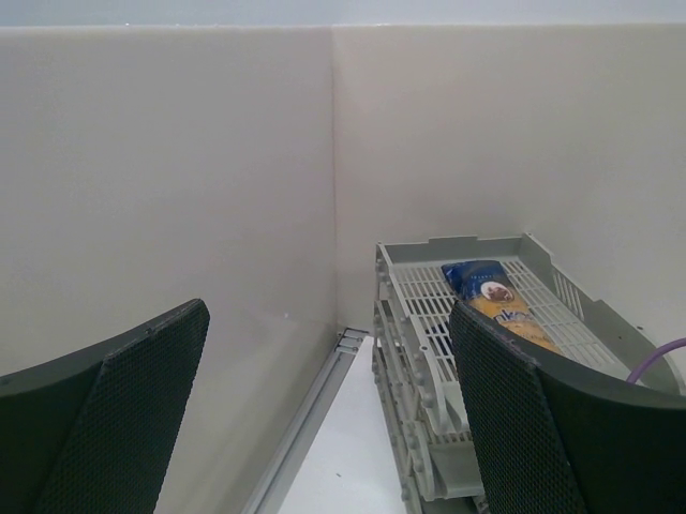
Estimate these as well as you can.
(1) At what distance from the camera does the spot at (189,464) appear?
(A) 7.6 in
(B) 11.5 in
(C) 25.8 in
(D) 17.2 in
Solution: D
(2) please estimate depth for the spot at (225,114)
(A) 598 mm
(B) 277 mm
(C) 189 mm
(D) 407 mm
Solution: D
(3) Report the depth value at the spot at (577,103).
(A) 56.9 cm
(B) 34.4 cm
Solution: A
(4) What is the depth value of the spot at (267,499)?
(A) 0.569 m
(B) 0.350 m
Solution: A
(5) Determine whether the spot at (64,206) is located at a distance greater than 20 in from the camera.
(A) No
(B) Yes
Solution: A
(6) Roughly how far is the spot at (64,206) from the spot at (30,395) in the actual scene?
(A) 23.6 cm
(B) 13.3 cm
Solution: A
